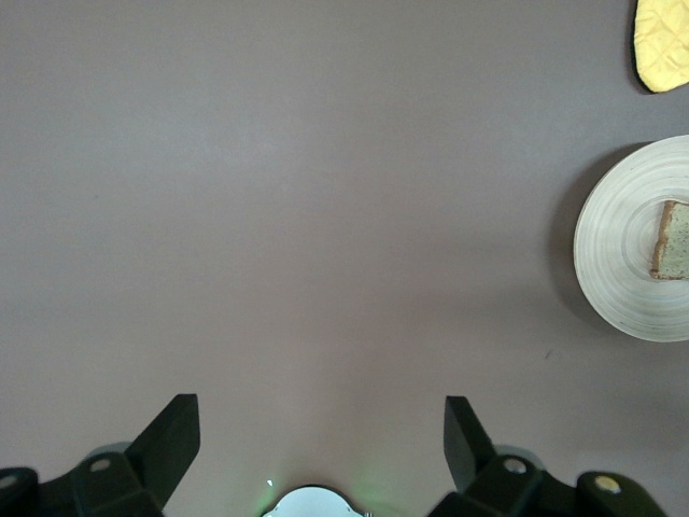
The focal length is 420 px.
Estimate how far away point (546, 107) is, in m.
0.602
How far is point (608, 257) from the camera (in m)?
0.618
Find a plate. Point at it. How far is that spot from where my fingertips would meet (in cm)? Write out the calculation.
Where the fingertips would meet: pixel (321, 421), depth ≈ 16.4 cm
Plate: pixel (616, 236), depth ≈ 61.5 cm
Ahead = object depth − fingertip depth = 61.5 − 16.4 = 45.1 cm
Right of the fingertips ≈ 40.9 cm
Down from the fingertips ≈ -10.2 cm
Total distance = √(ahead² + right² + down²) = √(45.1² + 40.9² + (-10.2)²) = 61.7 cm
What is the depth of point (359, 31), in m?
0.586
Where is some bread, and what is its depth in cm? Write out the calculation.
Position in the image: (671, 257)
Edges: (669, 201), (669, 279)
Size in pixels = 279 − 201 = 78 px
Actual size ≈ 11.7 cm
Depth = focal length × actual size / size in pixels = 420 × 11.7 / 78 = 63.0 cm
